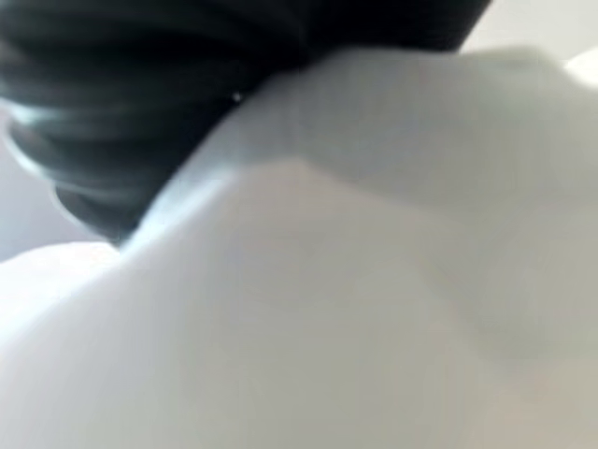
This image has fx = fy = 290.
### Depth estimate for the spot at pixel (434, 31), please. (in metres) Reply in plain English.
Estimated at 0.082m.

### the spot at pixel (296, 252) vs the spot at pixel (161, 115), which is further away
Reply in plain English.
It's the spot at pixel (161, 115).

### What's the depth to the spot at pixel (391, 299)? (in metres) Reply in plain English.
Close to 0.062m.

### How far does the camera sit from the spot at pixel (218, 260)? (in metres) Reply in plain English.
0.063m or so.

### Give me the depth of the spot at pixel (366, 88). (in metres) Reply in plain English.
0.079m or so.

### What's the camera depth reading for the spot at pixel (186, 298)? (in metres) Reply in plain English.
About 0.060m.

### dist the spot at pixel (186, 298) to the spot at pixel (296, 252)? (in metres) Reply in plain English.
~0.025m

